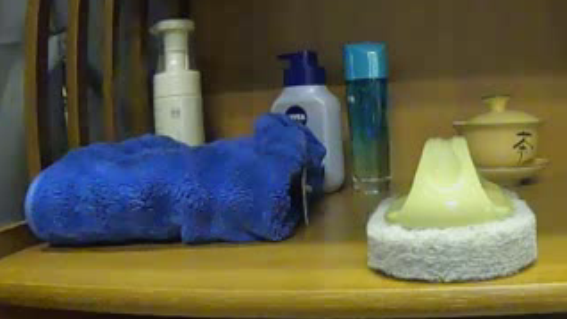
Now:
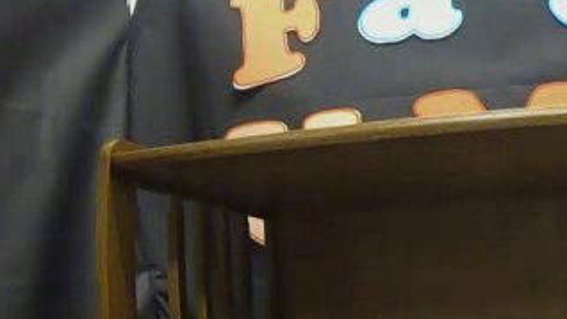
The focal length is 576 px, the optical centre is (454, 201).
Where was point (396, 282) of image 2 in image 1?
out of view
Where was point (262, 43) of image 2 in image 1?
out of view
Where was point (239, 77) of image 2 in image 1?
out of view
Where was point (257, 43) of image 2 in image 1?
out of view
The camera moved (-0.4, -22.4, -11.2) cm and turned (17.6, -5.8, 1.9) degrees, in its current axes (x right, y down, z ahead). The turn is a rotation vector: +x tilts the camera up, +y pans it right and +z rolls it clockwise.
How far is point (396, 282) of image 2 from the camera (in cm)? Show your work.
Same point in image 1: out of view, so can't triangulate
Depth ~ 73.1 cm
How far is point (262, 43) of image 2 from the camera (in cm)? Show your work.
Same point in image 1: out of view, so can't triangulate
Depth ~ 129.5 cm
